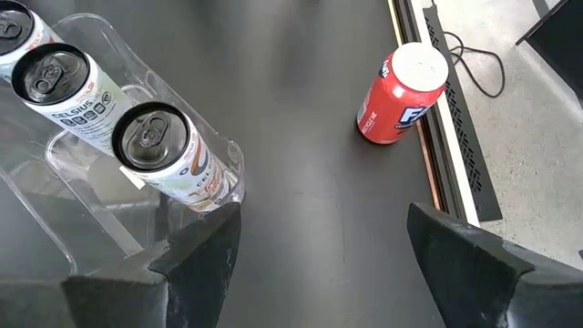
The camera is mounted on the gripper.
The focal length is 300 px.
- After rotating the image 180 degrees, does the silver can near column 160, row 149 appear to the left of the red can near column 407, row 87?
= no
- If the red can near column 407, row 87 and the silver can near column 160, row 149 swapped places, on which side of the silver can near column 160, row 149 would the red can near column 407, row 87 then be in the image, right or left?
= left
